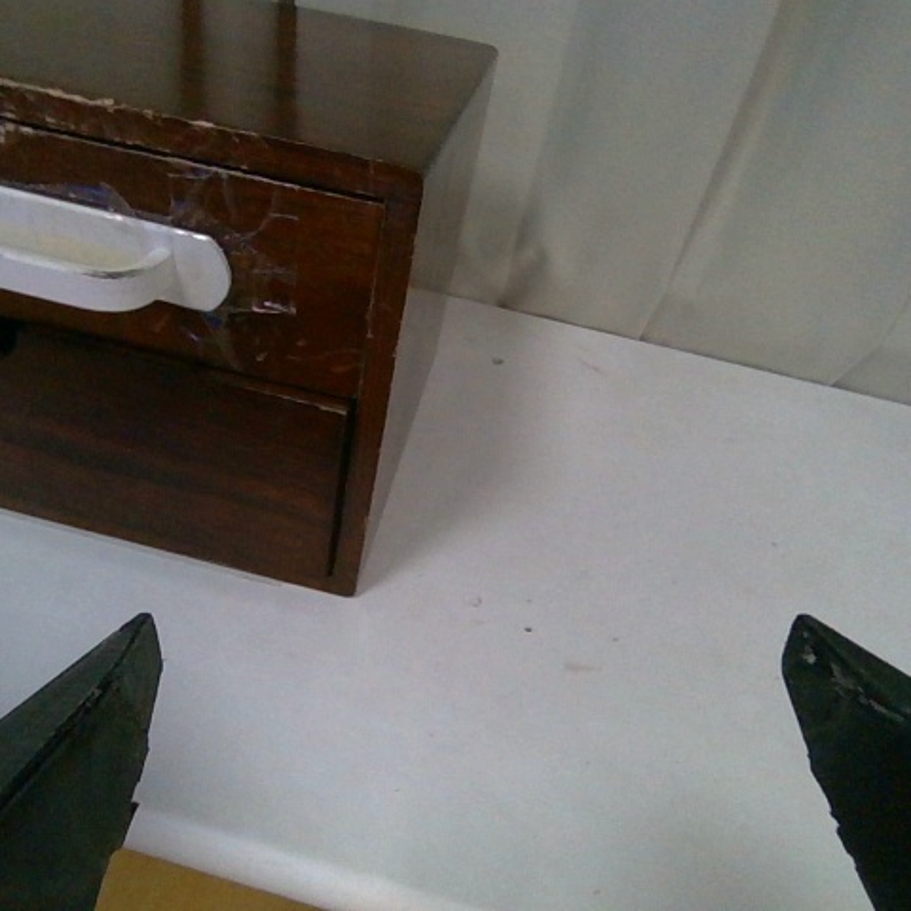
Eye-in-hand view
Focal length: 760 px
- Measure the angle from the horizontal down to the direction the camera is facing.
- 37°
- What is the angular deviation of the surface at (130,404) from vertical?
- 0°
